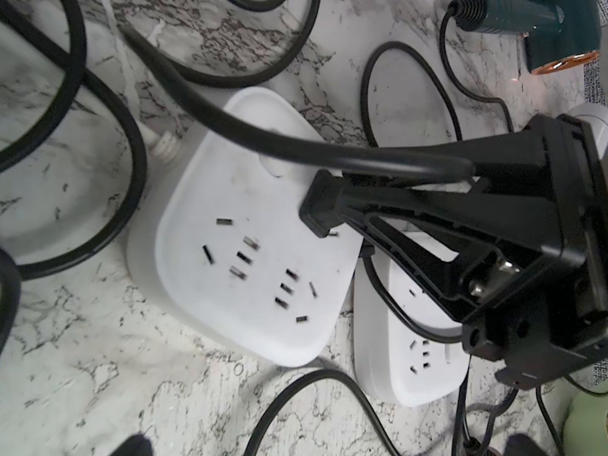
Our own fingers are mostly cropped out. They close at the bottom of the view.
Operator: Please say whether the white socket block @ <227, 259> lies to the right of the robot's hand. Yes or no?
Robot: No.
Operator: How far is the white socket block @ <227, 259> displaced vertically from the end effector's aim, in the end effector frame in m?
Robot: up 0.005
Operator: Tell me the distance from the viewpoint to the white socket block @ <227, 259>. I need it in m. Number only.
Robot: 0.156
